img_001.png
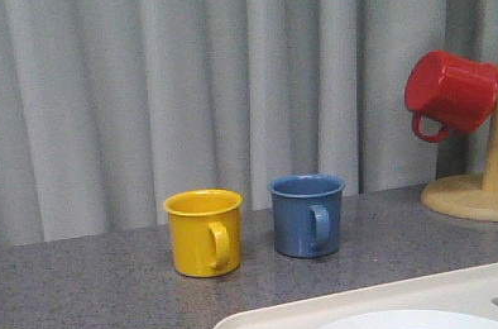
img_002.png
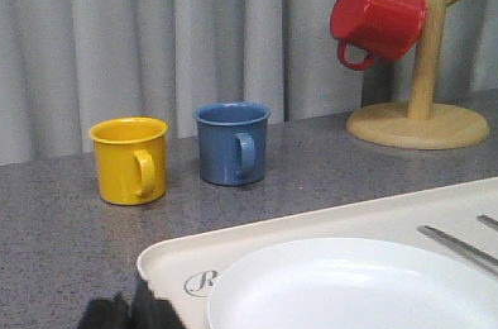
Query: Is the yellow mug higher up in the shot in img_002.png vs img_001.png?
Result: yes
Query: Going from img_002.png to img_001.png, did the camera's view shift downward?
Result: no
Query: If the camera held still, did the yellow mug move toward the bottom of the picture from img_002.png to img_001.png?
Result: yes
